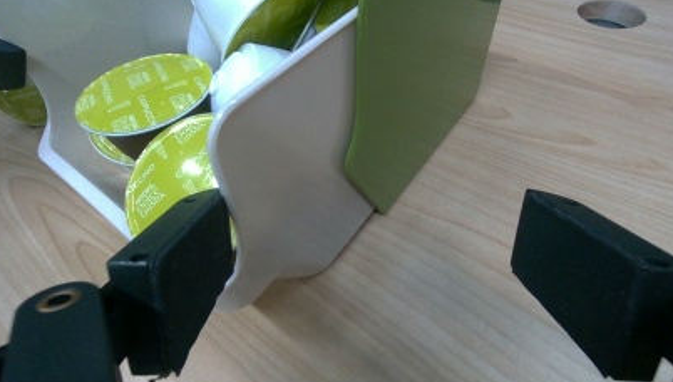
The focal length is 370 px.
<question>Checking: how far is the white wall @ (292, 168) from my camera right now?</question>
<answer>about 9.9 cm</answer>
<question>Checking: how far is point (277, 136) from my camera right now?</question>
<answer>about 8.7 cm</answer>
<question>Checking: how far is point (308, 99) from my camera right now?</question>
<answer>about 9.0 cm</answer>
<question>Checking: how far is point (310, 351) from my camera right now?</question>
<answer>about 15.8 cm</answer>
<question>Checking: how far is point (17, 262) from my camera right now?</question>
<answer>about 19.9 cm</answer>
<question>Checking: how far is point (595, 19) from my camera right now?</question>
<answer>about 32.5 cm</answer>
